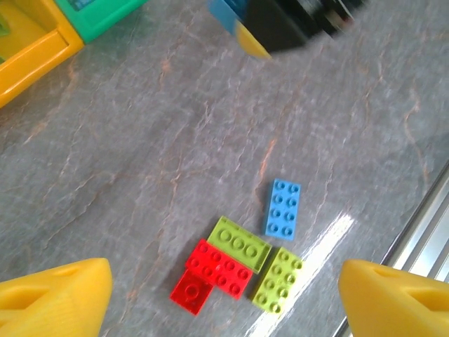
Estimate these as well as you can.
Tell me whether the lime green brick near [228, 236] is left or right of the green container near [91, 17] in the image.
right
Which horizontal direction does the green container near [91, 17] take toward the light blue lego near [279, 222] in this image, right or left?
right
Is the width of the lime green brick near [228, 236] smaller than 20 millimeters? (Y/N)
N
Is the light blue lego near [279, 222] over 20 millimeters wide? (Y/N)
Y
